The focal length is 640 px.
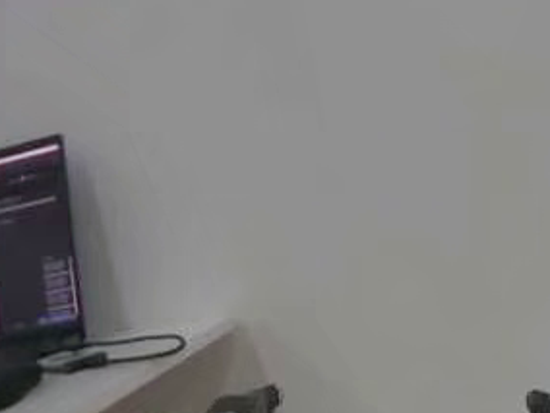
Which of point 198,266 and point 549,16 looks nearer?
point 549,16

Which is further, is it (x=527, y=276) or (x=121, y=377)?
(x=527, y=276)

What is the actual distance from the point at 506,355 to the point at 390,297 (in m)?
0.145

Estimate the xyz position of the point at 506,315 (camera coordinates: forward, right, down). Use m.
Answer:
(0.665, 0.253, 0.118)

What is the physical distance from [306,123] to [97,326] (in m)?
0.381

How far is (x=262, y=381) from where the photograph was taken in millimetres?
777

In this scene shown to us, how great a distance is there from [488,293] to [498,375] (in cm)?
9.2

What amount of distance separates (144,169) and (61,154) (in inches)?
4.02

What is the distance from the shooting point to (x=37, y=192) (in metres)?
0.848

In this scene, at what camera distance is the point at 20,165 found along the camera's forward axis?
0.860 metres

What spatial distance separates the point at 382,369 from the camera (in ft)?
2.362

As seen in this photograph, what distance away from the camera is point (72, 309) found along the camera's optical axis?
82.0 cm

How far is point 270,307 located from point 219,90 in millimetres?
266

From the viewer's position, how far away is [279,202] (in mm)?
763

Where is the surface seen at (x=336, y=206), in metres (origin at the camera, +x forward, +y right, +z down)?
(0.737, 0.072, 0.000)

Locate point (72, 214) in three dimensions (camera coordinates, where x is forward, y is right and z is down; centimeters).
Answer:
(83.4, -24.4, 1.1)

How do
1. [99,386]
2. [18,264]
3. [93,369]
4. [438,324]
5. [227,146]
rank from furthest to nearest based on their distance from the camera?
1. [18,264]
2. [227,146]
3. [438,324]
4. [93,369]
5. [99,386]

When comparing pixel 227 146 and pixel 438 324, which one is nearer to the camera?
pixel 438 324

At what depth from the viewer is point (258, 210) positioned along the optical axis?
0.774m

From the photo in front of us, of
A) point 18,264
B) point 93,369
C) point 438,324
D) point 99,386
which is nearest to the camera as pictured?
point 99,386

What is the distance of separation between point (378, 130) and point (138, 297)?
371mm

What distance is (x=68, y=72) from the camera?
871mm

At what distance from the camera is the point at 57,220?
836 mm
